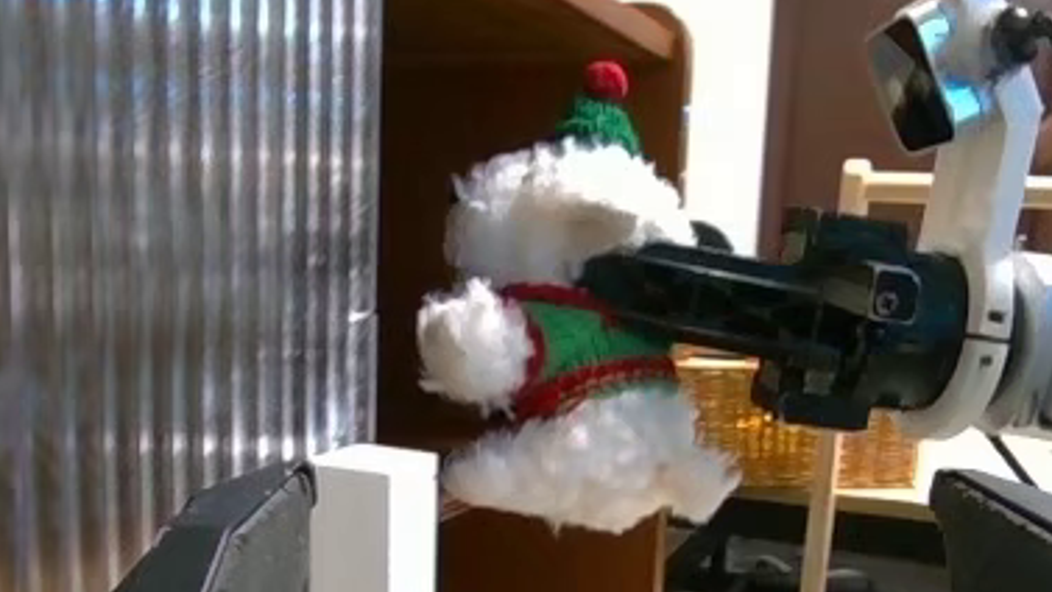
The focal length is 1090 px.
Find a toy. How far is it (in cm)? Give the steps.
Pixel: (595, 450)
Edge pixels: (529, 149), (598, 528)
Size in the image = √((598 − 529)² + (528 − 149)²) = 385 px
Actual size ≈ 12.2 cm
Depth = focal length × actual size ÷ size in the image = 1090 × 12.2 ÷ 385 = 34.5 cm
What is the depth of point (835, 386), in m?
0.352
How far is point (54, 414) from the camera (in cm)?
20.1
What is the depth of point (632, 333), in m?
0.337
